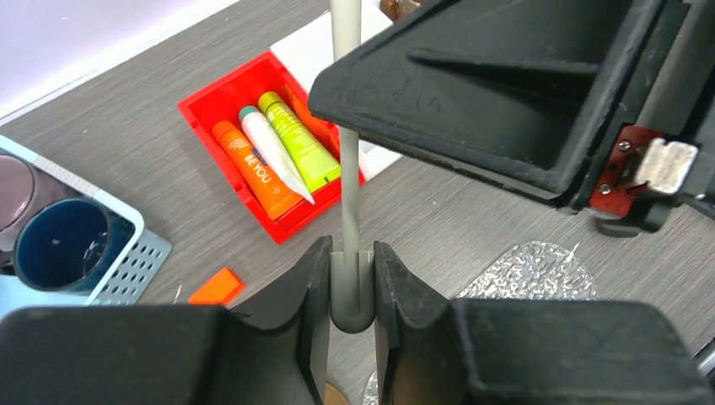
From the viewpoint of this photo, the surface at (435, 185) is 44.1cm away.
From the viewpoint of this photo, the surface at (222, 256) is 41.5cm away.
From the viewpoint of this photo, the surface at (270, 349) is 4.6cm away.
From the viewpoint of this photo, the surface at (611, 295) is 39.7cm away.
From the viewpoint of this photo, the surface at (509, 285) is 40.2cm away.
